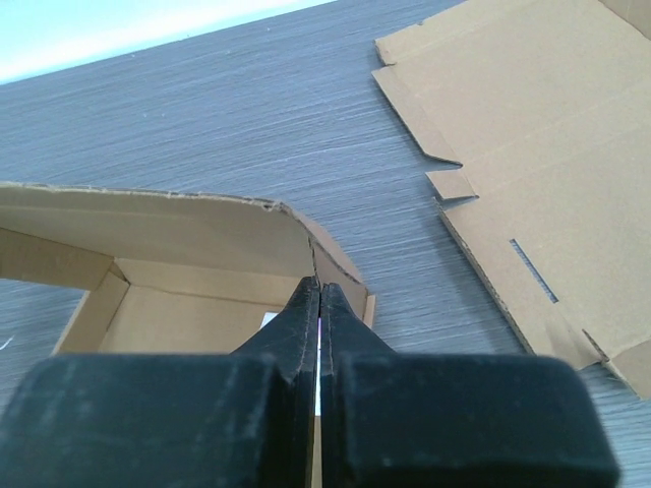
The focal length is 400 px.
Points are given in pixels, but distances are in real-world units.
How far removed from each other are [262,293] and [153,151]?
0.656ft

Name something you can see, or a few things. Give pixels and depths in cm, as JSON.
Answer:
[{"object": "box", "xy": [153, 229], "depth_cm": 18.0}]

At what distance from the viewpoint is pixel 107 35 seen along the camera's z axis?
0.458 metres

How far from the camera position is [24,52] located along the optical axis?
467 millimetres

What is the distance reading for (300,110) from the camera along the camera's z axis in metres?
0.365

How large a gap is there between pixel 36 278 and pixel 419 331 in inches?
9.30

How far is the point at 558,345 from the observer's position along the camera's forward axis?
0.786ft

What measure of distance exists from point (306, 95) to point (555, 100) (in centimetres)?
21.2

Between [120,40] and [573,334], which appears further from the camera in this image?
[120,40]

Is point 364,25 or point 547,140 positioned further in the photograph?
point 364,25

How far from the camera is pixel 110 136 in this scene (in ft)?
1.298

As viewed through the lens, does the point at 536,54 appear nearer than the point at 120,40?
Yes

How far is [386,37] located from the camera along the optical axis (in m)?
0.373

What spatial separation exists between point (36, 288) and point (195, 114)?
0.209m

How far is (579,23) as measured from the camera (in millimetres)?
345

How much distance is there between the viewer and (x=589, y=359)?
233 mm

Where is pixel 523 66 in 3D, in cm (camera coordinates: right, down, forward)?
(16.8, -15.1, 33.7)

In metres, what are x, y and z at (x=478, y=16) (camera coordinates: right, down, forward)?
(0.142, -0.213, 0.370)
